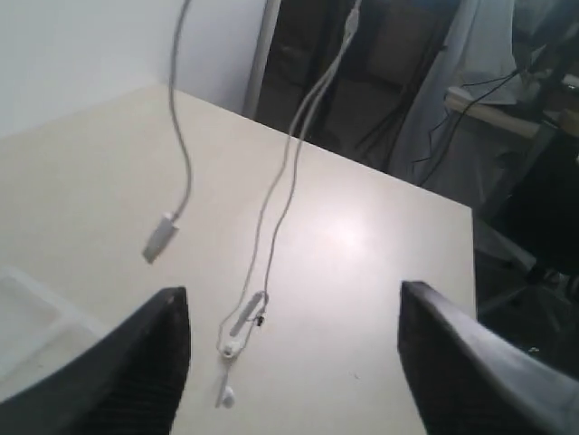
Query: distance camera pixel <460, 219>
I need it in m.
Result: about 0.807 m
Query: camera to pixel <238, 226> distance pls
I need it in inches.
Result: about 24.5 in
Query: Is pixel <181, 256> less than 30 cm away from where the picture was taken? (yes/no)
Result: no
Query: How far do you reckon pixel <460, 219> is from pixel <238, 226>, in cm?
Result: about 42.2 cm
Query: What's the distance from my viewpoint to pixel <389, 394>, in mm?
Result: about 452 mm
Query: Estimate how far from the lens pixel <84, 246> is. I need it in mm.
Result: about 515 mm
